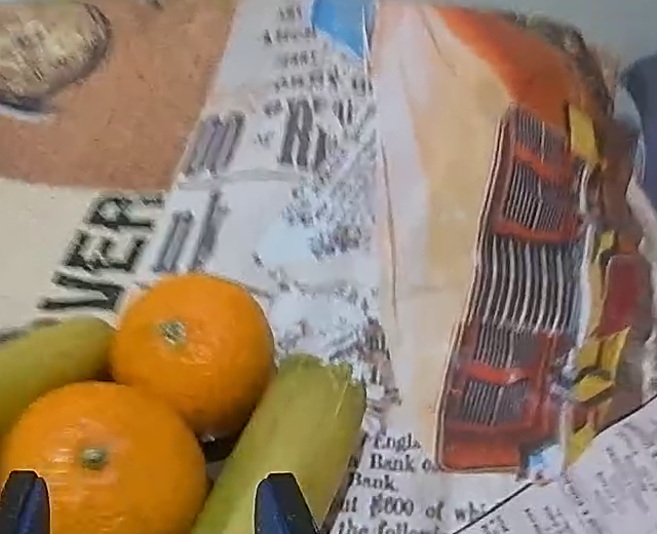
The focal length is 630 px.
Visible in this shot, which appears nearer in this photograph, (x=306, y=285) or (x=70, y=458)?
(x=70, y=458)

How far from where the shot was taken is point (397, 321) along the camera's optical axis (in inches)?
10.95

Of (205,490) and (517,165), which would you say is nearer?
(205,490)

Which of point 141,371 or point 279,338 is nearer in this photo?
point 141,371

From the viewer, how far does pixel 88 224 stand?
0.33m

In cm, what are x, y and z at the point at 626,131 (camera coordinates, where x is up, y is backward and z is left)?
(12.6, -53.2, -28.1)

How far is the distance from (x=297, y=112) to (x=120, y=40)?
0.17 m

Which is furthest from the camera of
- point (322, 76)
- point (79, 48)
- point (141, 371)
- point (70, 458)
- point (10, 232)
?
point (79, 48)

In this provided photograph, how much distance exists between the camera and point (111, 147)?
374 mm

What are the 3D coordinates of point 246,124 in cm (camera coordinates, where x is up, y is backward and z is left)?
(8.6, -37.7, 4.7)

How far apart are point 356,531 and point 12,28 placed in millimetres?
449

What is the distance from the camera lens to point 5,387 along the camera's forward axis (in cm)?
18.7

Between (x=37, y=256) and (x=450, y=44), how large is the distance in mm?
304

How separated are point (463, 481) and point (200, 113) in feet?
0.91

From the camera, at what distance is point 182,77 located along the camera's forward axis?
0.42 meters

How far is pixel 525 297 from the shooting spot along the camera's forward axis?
29.8cm

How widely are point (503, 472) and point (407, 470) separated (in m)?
0.04

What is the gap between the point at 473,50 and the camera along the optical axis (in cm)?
41.7

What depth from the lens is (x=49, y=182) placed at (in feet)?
1.15

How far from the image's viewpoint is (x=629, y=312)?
0.989ft

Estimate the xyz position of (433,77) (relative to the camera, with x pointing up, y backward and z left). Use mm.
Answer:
(120, -394, -72)

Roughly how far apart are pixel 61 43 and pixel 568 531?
17.88 inches

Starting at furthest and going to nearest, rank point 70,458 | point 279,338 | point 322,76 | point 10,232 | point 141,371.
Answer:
point 322,76
point 10,232
point 279,338
point 141,371
point 70,458
